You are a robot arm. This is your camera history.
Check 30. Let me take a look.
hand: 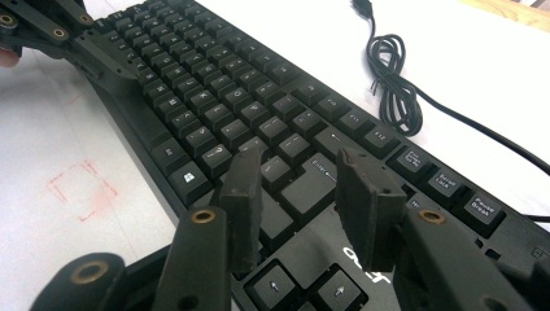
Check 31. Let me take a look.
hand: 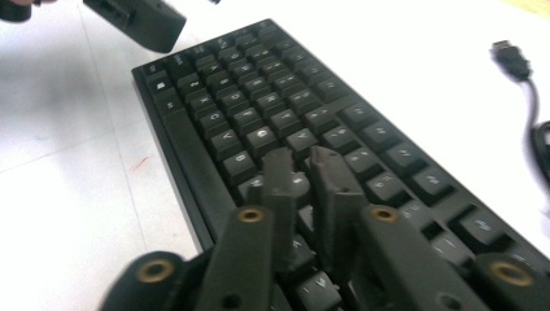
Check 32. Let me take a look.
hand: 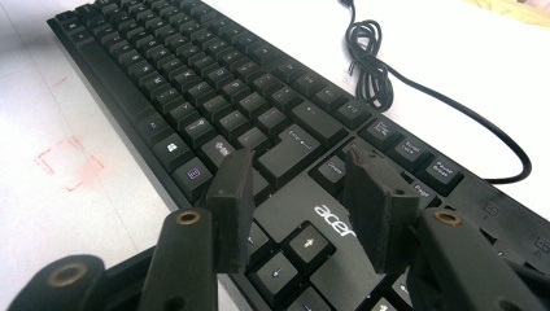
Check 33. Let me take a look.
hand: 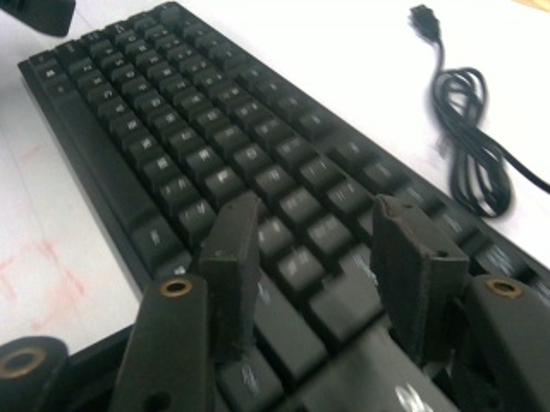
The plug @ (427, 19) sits 0.283 metres from the camera.
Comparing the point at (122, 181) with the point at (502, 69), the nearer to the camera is the point at (122, 181).
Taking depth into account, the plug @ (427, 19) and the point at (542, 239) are 0.195 metres apart.
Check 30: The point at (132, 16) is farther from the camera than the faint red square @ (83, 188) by 0.096 metres.
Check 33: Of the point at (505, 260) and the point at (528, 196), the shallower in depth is the point at (505, 260).
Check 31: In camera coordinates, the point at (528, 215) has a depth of 0.153 metres.
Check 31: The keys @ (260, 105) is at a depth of 0.180 metres.
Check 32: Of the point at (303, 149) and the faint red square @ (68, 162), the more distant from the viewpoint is the faint red square @ (68, 162).
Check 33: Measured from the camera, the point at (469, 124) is 0.203 metres away.
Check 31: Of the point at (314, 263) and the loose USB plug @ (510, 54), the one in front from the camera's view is the point at (314, 263).
